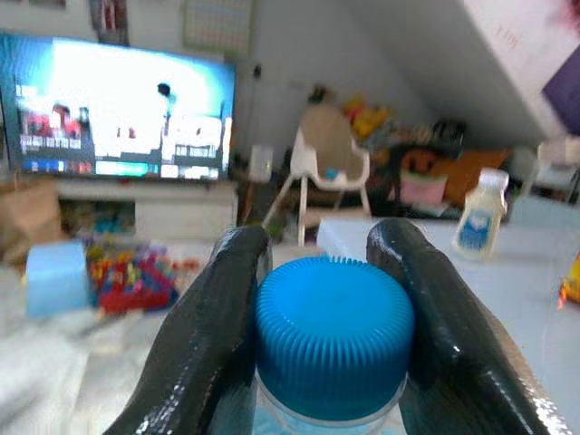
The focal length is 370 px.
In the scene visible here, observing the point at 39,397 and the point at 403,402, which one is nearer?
the point at 403,402

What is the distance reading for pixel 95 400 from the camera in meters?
1.06

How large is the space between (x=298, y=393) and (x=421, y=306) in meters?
0.03

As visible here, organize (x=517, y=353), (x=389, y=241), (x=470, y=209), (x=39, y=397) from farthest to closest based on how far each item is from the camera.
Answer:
(x=39, y=397)
(x=470, y=209)
(x=389, y=241)
(x=517, y=353)

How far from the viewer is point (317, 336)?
0.06 m

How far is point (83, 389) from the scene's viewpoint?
1094 mm

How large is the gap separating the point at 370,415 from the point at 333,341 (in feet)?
0.05

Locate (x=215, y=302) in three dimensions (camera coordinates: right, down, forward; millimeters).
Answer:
(-13, 15, 63)

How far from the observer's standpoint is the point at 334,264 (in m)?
0.08

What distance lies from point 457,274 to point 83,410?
1.26 m

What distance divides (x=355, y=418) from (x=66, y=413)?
1254 mm

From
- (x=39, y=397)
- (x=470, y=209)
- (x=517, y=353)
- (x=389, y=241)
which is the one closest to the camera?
(x=517, y=353)

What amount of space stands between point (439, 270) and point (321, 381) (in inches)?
1.23

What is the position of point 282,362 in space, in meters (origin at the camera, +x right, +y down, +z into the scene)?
(-0.001, 0.025, 0.062)

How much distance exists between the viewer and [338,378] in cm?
6.0

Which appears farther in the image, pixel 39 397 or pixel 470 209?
pixel 39 397

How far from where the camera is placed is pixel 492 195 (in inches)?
22.05

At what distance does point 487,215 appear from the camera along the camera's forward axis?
1.844 feet

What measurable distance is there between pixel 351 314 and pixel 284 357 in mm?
14

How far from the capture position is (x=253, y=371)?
67 mm

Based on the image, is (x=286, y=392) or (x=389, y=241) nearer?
(x=286, y=392)

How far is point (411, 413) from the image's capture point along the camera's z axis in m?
0.07

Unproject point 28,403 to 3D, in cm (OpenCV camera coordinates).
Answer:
(-72.9, 53.3, 103.0)
